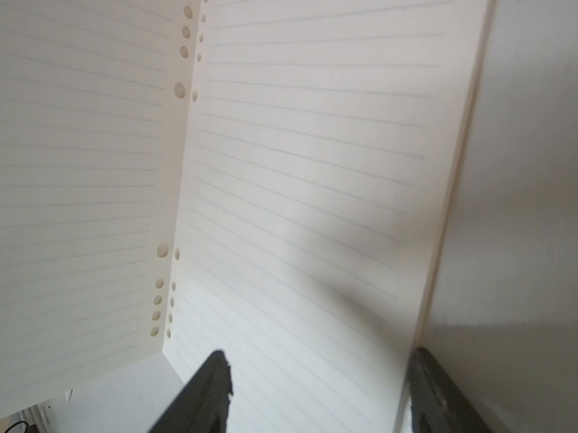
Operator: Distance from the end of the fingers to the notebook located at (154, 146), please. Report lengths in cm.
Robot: 12.8cm.
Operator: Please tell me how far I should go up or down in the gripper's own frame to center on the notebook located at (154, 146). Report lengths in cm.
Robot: 3.2cm up.
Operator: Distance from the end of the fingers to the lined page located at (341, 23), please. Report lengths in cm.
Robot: 10.4cm.
